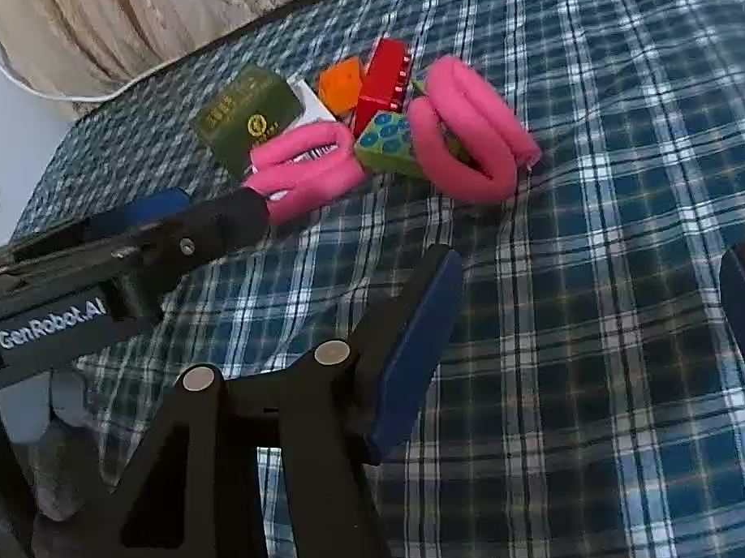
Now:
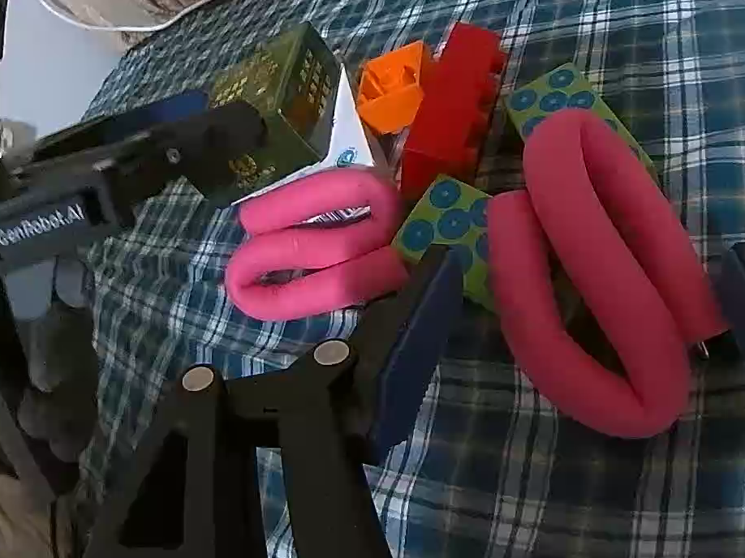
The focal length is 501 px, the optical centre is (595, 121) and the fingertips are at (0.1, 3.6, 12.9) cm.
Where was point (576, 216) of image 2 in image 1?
[454, 105]
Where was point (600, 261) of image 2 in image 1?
[468, 123]
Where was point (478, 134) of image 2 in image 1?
[398, 96]
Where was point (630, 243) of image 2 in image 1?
[483, 115]
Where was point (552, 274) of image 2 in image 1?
[444, 135]
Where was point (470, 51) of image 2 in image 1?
[389, 52]
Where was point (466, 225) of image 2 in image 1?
[396, 130]
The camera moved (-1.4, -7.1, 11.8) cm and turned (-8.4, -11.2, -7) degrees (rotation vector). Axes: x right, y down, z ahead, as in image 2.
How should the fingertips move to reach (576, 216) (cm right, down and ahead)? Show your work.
Match in image 1: (454, 105)
Lens distortion: small
Corrected for the turn = (454, 105) rotated by (8.4, 11.2, 7) degrees = (561, 21)
Disparity in y = 21 − 216 = -195 px
Pixels from centre = 21 − 121 = -100 px
Depth = (focal length × move down − pixels from centre × move ahead) / disparity = (501 × (-7.1) − (-100) × 11.8) / (-195) = (-3557.1 − (-1180)) / (-195) = -2377.1 / (-195) = 12.2 cm
Right of the camera = (x − centre x) × depth / focal length = (576 − 595) × 12.2 / 501 = -0.5 cm
Down from the camera = (y − centre y) × depth / focal length = (216 − 121) × 12.2 / 501 = 2.3 cm
Offset = (right, down, depth) − fingertips = (-0.5, 2.3, 12.2) − (0.1, 3.6, 12.9) = (-0.6, -1.3, -0.7) cm
Would closing now pinch that exact spot? maybe
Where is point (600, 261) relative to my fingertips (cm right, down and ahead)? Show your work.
Match in image 1: (468, 123)
Lens distortion: small
Corrected for the turn = (468, 123) rotated by (8.4, 11.2, 7) degrees = (573, 41)
Disparity in y = 41 − 261 = -220 px
Pixels from centre = 41 − 121 = -80 px
Depth = (focal length × move down − pixels from centre × move ahead) / disparity = (501 × (-7.1) − (-80) × 11.8) / (-220) = (-3557.1 − (-944)) / (-220) = -2613.1 / (-220) = 11.9 cm
Right of the camera = (x − centre x) × depth / focal length = (600 − 595) × 11.9 / 501 = 0.1 cm
Down from the camera = (y − centre y) × depth / focal length = (261 − 121) × 11.9 / 501 = 3.3 cm
Offset = (right, down, depth) − fingertips = (0.1, 3.3, 11.9) − (0.1, 3.6, 12.9) = (0.0, -0.3, -1.0) cm
Would closing now pinch that exact spot? yes
